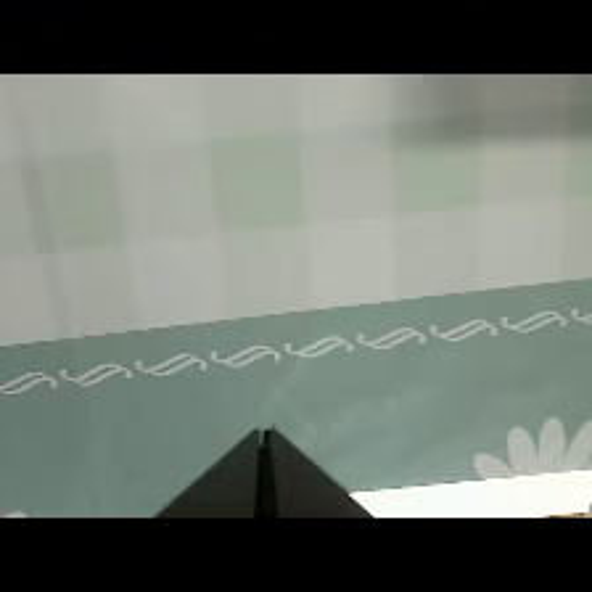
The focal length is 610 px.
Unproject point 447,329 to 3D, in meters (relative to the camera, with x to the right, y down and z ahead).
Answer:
(0.094, 0.000, 0.299)

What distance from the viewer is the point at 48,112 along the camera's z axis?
254mm

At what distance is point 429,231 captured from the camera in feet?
0.940

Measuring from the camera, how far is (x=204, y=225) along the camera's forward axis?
27.5cm

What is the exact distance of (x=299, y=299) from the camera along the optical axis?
0.290m

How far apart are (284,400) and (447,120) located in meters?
0.152

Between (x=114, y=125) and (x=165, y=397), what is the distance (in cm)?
12.9

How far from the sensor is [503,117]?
274mm

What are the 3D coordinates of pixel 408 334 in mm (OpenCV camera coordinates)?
(75, 3, 299)

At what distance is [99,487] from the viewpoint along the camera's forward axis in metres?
0.310

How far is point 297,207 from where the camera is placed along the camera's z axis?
0.277 meters

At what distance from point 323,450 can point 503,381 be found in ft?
0.320

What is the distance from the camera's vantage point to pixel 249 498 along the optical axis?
0.485 ft

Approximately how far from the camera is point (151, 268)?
0.915 feet

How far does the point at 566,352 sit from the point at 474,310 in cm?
5.5

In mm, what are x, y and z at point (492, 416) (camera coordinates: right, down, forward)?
(122, 45, 313)

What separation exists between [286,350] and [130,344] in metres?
0.075

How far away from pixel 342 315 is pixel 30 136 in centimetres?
16.0
